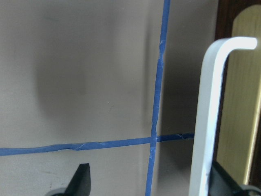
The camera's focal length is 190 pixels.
Find the distance between the pale handle @ x=208, y=114 and the camera. Roughly is fine. Approximately 6 inches.
Judging by depth only, is the spot at x=228, y=141 nearer to the viewer than the spot at x=50, y=160? Return a boolean. True
Out of the spot at x=76, y=175 and the spot at x=99, y=31, which one is the farther away? The spot at x=99, y=31.
Determine the distance from the spot at x=99, y=31 to the pale handle @ x=208, y=114. Roughly is fine. Approximately 7 inches.
